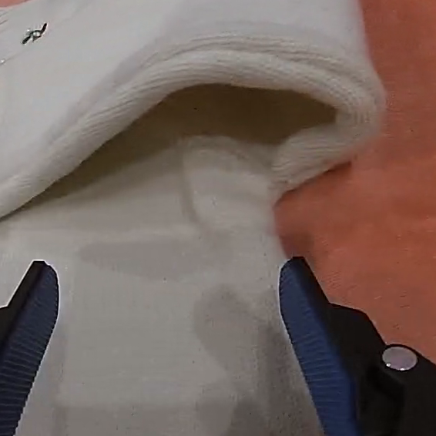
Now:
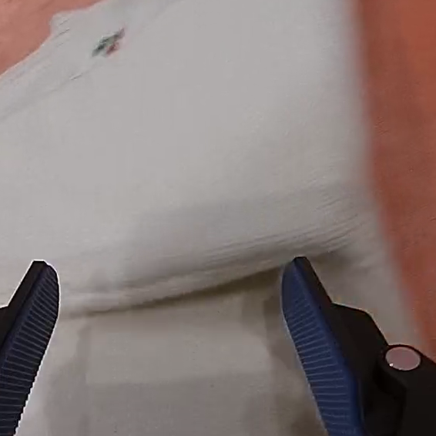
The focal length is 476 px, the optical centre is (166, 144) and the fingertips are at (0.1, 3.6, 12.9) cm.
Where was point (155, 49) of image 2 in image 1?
[71, 39]
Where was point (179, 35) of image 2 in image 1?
[88, 22]
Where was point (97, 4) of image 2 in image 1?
out of view
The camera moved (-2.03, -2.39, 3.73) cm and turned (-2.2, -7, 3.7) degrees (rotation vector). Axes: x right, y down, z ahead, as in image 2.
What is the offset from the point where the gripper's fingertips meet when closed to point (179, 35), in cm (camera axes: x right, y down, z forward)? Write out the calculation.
In image 1: (88, 22)
Lens distortion: small
Corrected for the turn = (88, 22) rotated by (2.2, 7, -3.7) degrees = (138, 8)
Shift in x = 138 − 179 = -41 px
Pixels from centre = 138 − 166 = -28 px
Depth = (focal length × move right − pixels from centre × move ahead) ÷ shift = (476 × (-2.03) − (-28) × 3.73) ÷ (-41) = (-966.28 − (-104.44)) ÷ (-41) = -861.84 ÷ (-41) = 21.0 cm
Right of the camera = (x − centre x) × depth ÷ focal length = (179 − 166) × 21.0 ÷ 476 = 0.6 cm
Down from the camera = (y − centre y) × depth ÷ focal length = (35 − 144) × 21.0 ÷ 476 = -4.8 cm
Offset = (right, down, depth) − fingertips = (0.6, -4.8, 21.0) − (0.1, 3.6, 12.9) = (0.5, -8.4, 8.1) cm
Would the fingertips close on that exact spot? no
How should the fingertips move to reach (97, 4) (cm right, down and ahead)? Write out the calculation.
In image 1: out of view, so can't triangulate
Depth by eye ≈ 31.6 cm
Right of the camera ≈ -4.8 cm
Down from the camera ≈ -9.7 cm
Offset = (right, down, depth) − fingertips = (-4.8, -9.7, 31.6) − (0.1, 3.6, 12.9) = (-4.9, -13.3, 18.7) cm
Would the fingertips close on that exact spot? no
